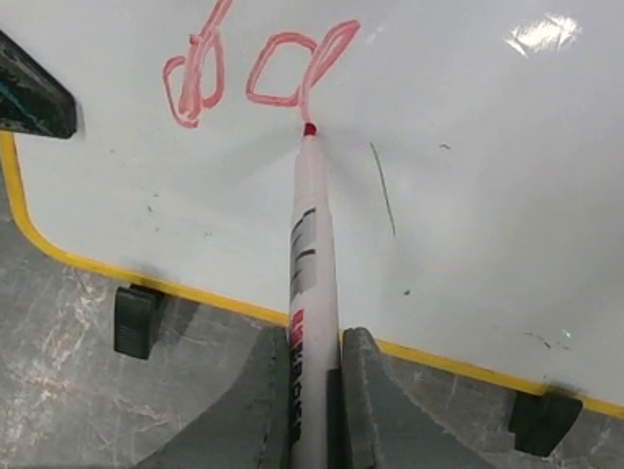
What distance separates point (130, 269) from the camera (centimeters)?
roughly 25.2 centimeters

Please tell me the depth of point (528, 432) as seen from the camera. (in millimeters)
roughly 250 millimeters

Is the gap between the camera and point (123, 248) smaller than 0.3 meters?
yes

